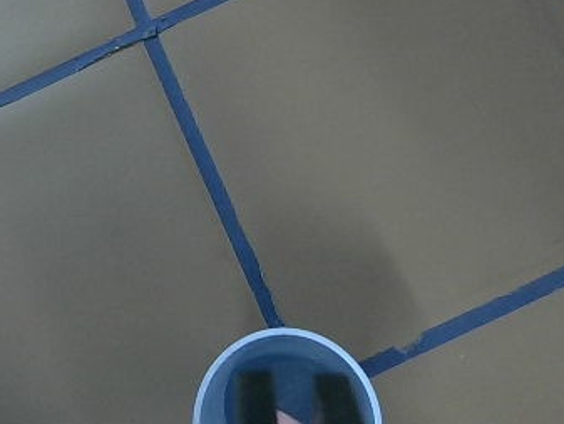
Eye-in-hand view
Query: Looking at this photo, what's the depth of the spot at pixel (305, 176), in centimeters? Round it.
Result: Approximately 46 centimeters.
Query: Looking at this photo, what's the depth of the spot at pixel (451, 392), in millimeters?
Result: Approximately 434 millimeters.
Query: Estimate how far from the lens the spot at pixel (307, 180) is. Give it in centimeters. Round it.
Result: Approximately 46 centimeters.
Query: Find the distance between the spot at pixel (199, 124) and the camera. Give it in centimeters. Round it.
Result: Approximately 46 centimeters.
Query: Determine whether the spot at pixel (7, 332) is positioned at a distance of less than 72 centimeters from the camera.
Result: Yep.
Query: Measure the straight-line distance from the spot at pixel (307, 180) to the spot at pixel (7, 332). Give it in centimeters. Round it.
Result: Approximately 20 centimeters.
